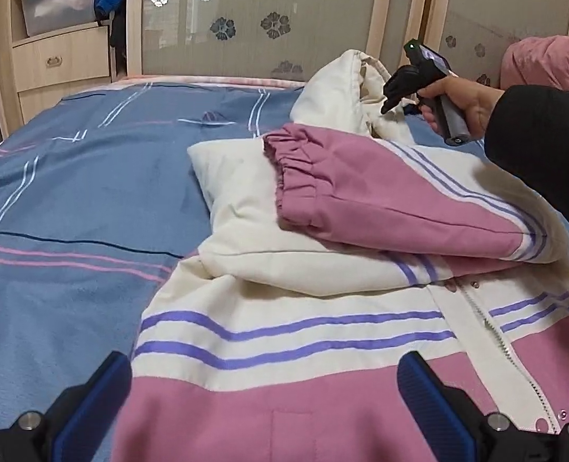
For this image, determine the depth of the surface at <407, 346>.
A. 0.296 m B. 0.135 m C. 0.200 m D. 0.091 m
C.
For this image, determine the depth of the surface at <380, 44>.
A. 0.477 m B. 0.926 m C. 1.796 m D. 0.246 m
B.
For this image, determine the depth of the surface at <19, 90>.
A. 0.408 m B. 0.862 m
B.
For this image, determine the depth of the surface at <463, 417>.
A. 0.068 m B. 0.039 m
A.
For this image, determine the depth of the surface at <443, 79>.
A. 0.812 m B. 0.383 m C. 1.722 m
B.
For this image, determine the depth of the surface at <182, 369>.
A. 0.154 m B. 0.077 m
A.
